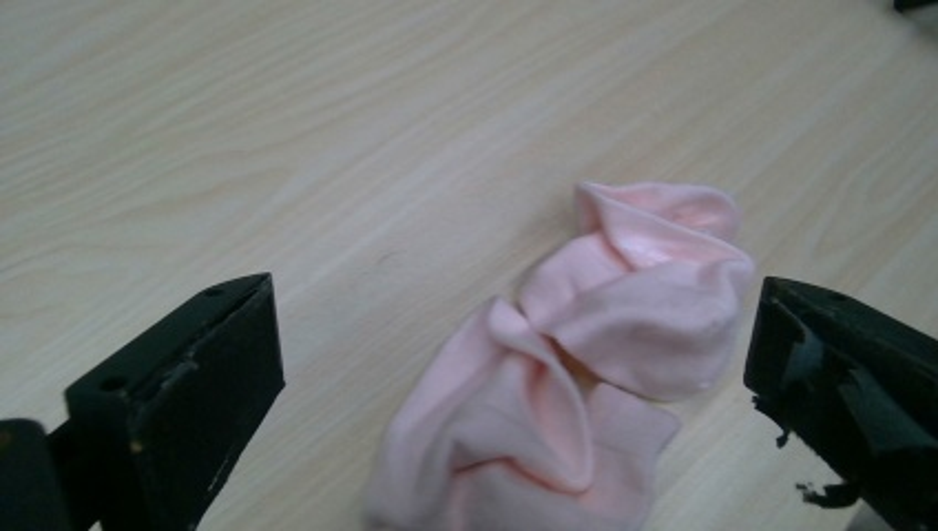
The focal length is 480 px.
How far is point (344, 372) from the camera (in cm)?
17.0
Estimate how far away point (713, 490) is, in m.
0.17
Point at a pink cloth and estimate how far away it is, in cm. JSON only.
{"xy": [518, 452], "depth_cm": 15.4}
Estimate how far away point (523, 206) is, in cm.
20.8
